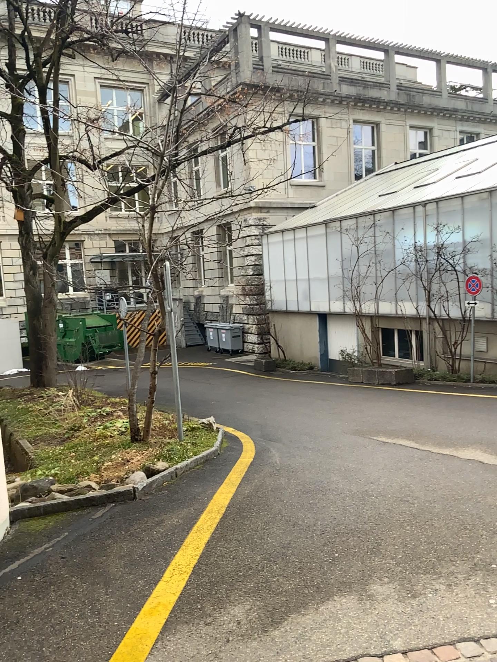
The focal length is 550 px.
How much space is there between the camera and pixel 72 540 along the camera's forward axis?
364 cm

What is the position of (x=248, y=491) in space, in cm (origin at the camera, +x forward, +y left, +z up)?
(465, -1, -142)

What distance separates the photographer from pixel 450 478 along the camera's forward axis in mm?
4703

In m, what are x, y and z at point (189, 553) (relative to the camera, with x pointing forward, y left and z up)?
(3.35, 0.35, -1.40)

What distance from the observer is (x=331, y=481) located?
478 cm

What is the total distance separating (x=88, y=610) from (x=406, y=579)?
167 cm

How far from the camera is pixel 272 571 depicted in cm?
312

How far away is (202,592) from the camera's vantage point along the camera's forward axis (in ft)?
9.53

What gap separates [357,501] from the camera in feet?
13.9

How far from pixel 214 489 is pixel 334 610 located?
6.75 feet

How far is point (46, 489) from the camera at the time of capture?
14.8ft

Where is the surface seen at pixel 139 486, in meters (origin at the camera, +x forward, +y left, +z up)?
(4.69, 0.92, -1.38)

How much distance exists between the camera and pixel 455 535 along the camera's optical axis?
11.6ft

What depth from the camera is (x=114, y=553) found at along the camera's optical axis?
3422 mm

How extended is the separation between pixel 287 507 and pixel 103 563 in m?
1.48
